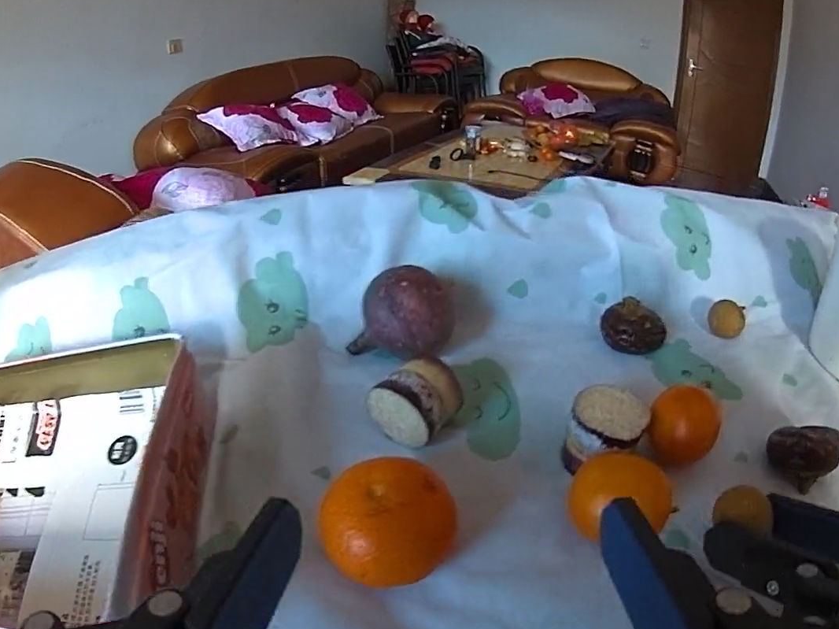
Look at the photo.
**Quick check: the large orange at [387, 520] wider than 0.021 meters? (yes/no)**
yes

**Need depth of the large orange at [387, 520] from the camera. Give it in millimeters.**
Its depth is about 146 millimeters.

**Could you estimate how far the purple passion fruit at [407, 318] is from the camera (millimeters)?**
Close to 232 millimeters.

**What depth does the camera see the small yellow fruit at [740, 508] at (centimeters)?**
I'd say 15.2 centimeters.

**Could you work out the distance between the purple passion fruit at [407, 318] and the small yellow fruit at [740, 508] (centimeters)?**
Around 17.1 centimeters.

